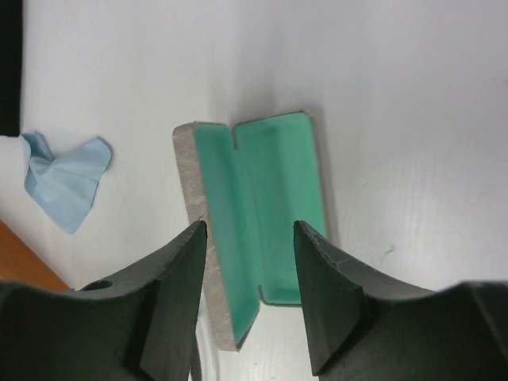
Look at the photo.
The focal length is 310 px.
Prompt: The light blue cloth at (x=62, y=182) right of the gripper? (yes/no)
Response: No.

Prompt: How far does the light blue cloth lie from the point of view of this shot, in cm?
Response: 32.3

